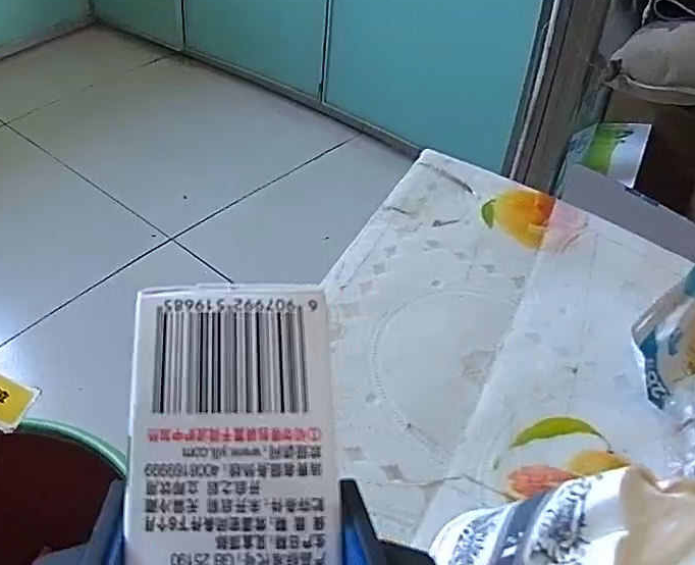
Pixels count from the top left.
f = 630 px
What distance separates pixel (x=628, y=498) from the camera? 12.6 centimeters
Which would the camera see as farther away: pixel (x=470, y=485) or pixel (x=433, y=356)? pixel (x=433, y=356)
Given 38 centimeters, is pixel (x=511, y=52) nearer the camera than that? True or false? false
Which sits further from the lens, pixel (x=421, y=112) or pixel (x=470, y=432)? pixel (x=421, y=112)
